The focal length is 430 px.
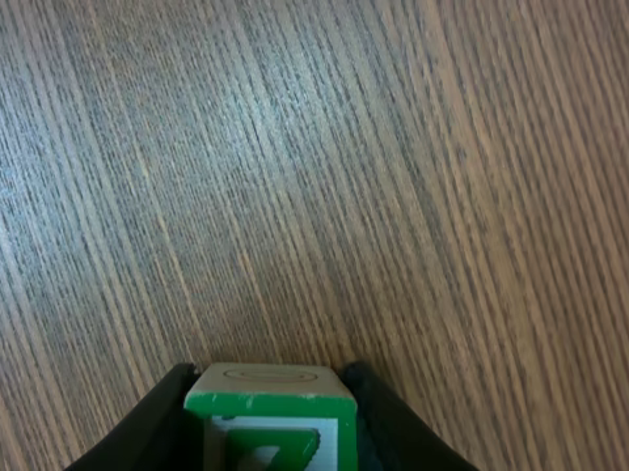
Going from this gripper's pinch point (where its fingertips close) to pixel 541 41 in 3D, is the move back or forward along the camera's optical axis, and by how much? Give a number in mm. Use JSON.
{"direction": "forward", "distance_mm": 18}

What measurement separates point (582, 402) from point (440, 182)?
2.52 inches

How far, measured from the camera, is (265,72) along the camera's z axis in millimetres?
105

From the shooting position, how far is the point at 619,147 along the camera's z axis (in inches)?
4.45

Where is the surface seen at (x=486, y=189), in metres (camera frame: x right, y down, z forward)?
(0.042, -0.012, 0.109)

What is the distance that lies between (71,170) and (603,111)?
13.3 centimetres

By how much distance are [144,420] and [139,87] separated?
7.8 cm

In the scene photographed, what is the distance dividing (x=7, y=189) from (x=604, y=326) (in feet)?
0.498

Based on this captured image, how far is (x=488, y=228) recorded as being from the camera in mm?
109

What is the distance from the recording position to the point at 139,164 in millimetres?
101

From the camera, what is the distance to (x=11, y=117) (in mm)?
99

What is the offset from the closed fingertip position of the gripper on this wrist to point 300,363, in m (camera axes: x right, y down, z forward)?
(0.006, -0.003, 0.009)

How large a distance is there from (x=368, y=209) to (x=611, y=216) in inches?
2.40

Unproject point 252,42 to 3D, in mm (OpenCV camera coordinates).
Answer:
(-16, -48, 105)

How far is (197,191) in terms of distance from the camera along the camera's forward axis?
0.336 ft

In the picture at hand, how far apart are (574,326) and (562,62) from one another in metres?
0.066

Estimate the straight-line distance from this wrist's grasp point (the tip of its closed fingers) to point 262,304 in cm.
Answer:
1.9

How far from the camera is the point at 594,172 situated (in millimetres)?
112

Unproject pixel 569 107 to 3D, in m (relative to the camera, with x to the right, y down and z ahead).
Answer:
(0.064, -0.032, 0.112)

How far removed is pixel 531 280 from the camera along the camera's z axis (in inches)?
4.32

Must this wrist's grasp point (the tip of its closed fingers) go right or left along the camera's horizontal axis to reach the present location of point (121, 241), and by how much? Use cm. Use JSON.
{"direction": "left", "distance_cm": 3.8}

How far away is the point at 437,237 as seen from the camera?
0.353 ft
